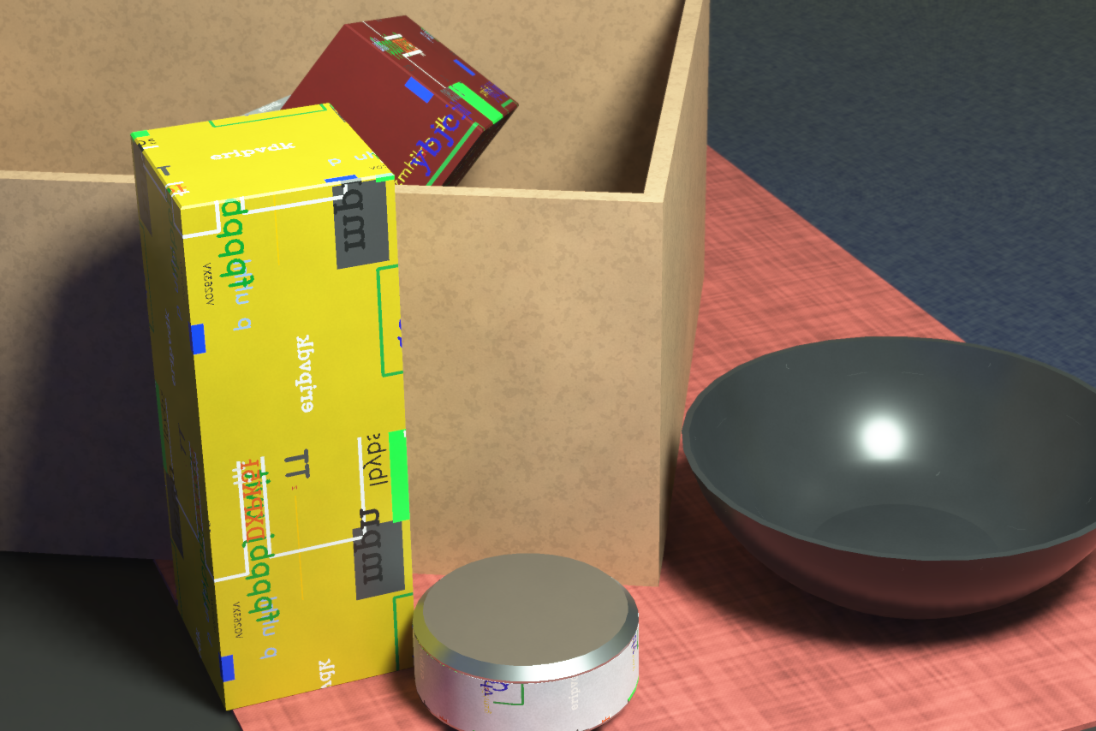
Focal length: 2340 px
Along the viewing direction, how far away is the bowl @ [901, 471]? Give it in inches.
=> 39.9 inches.
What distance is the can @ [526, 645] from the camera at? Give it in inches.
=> 33.7 inches.
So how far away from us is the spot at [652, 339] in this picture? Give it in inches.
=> 35.6 inches.
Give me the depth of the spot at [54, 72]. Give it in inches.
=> 47.3 inches.
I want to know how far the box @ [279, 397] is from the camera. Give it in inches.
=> 32.7 inches.
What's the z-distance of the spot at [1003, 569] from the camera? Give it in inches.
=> 34.2 inches.
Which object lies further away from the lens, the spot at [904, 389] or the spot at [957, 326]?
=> The spot at [957, 326].
